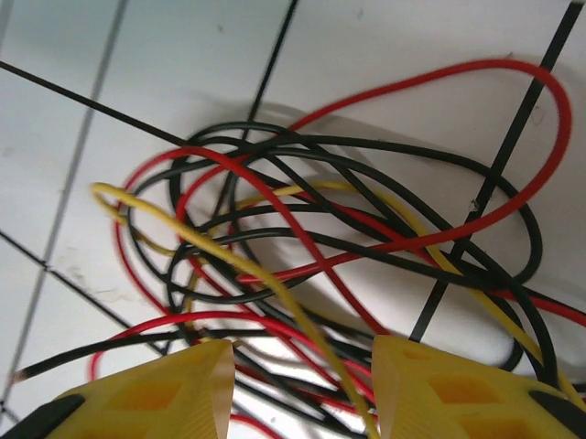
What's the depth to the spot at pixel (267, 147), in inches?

5.5 in

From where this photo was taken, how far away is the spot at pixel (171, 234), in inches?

7.0 in

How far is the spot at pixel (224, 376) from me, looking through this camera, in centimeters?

8.3 cm

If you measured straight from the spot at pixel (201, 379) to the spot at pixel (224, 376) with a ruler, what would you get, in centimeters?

1.5 cm

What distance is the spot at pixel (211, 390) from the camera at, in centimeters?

7.3 cm

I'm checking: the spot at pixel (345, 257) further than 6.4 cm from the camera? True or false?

true

